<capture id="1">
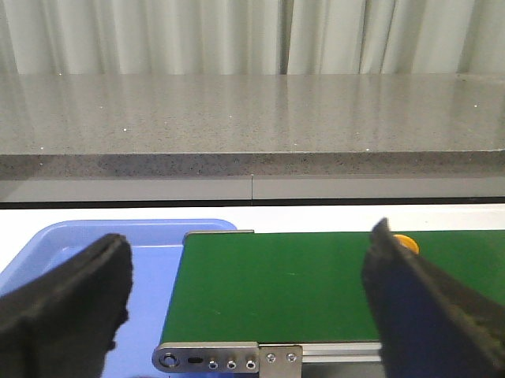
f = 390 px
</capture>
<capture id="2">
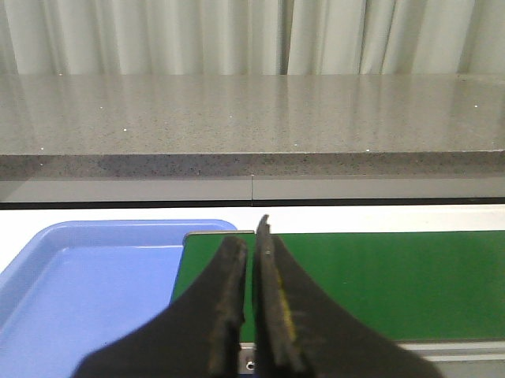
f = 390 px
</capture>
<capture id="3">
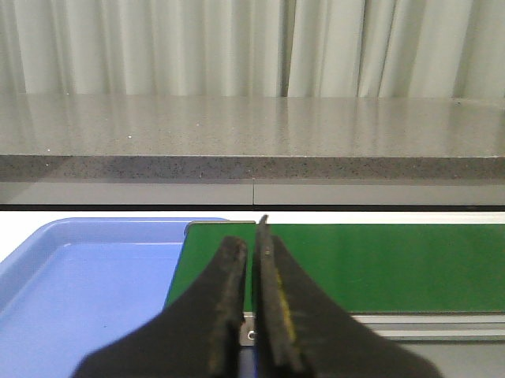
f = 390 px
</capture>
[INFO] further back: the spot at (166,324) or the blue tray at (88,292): The blue tray at (88,292)
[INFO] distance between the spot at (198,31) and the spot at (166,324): 112.2 cm
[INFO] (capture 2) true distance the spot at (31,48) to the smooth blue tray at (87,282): 90.1 cm
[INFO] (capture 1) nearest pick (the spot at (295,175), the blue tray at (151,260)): The blue tray at (151,260)
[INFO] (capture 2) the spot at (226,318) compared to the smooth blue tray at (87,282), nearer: The spot at (226,318)
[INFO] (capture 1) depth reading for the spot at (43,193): 62.1 cm
